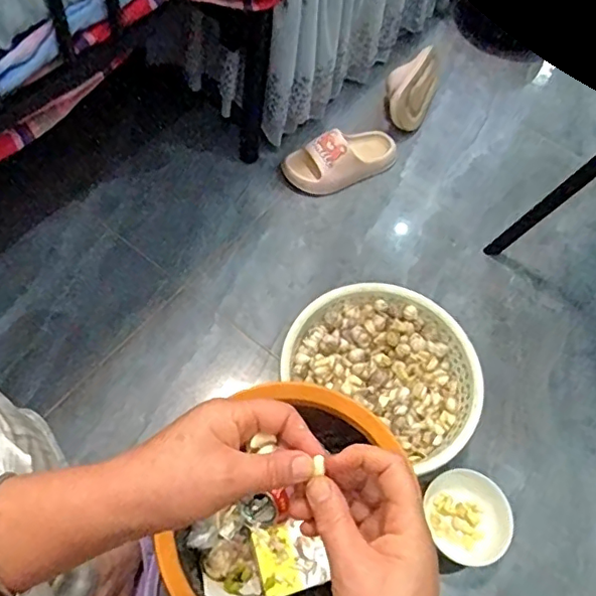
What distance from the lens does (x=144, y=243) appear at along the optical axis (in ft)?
3.333

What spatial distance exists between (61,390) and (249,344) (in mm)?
299

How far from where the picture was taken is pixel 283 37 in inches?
34.37

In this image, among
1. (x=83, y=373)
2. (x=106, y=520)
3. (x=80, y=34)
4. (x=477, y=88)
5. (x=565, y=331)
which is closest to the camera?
(x=106, y=520)

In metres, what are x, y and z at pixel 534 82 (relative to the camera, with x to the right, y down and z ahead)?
(0.548, -0.501, 1.309)

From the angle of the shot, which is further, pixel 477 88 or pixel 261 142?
pixel 477 88

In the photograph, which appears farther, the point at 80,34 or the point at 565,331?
the point at 565,331

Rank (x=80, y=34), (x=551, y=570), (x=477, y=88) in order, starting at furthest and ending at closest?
(x=477, y=88) > (x=551, y=570) > (x=80, y=34)

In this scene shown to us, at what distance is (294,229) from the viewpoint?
1.054 meters

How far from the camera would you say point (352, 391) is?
843 mm

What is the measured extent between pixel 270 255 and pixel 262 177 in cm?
17.9

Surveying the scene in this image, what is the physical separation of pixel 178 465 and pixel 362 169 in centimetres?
87.6

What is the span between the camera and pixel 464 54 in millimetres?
1334

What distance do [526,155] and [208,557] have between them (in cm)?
98.6

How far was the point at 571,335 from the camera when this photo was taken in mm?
982

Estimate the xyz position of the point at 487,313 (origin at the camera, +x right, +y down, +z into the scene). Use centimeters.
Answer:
(33.4, 2.7, 99.4)

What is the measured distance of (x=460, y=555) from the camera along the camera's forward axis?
0.788m

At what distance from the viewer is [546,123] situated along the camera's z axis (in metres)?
1.235

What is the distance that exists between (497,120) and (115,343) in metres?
0.924

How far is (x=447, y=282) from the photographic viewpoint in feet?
3.345

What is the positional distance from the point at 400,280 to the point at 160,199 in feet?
1.545

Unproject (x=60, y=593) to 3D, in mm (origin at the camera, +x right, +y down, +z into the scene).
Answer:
(-231, 287, 549)

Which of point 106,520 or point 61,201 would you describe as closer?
point 106,520
